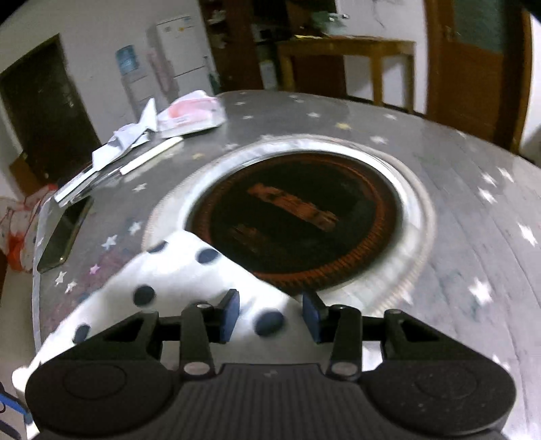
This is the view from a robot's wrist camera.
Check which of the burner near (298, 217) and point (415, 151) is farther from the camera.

point (415, 151)

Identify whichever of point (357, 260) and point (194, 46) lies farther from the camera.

point (194, 46)

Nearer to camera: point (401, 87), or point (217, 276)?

point (217, 276)

